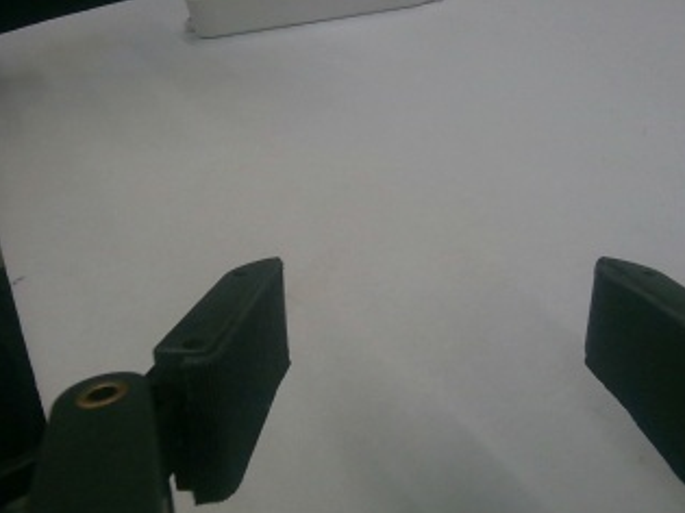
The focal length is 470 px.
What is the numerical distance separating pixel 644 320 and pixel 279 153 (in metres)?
0.209

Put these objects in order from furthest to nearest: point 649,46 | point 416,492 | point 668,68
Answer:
point 649,46 → point 668,68 → point 416,492

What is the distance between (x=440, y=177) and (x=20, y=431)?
7.34 inches

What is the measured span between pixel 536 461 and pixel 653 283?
0.214ft

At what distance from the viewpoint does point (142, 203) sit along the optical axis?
0.242 meters

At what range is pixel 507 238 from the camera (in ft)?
0.610

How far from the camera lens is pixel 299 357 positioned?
16.1 centimetres

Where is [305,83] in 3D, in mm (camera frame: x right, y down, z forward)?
(-24, -114, 314)

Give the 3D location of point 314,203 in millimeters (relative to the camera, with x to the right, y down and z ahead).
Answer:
(-13, -25, 221)

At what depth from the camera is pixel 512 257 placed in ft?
0.584

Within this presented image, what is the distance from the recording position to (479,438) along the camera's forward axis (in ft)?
0.430

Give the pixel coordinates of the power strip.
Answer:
(296, 9)

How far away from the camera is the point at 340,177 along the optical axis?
232 mm

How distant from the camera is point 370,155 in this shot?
243 millimetres

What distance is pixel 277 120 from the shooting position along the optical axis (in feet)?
0.931

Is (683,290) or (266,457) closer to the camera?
(683,290)

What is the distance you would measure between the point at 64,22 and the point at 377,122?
0.396m

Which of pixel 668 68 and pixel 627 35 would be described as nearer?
pixel 668 68
